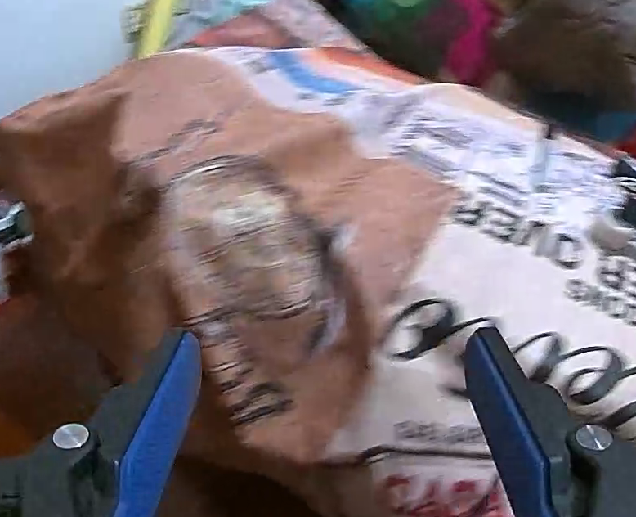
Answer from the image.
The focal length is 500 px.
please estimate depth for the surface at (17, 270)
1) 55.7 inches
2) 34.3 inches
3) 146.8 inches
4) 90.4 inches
2)

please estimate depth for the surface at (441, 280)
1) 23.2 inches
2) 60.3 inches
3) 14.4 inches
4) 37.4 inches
3)

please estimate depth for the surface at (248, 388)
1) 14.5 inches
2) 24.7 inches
1)

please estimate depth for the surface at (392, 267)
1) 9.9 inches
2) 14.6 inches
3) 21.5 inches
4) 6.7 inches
2)

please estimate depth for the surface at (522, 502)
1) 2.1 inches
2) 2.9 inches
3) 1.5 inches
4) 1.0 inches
2)

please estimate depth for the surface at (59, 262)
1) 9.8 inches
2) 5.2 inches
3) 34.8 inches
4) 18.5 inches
4)

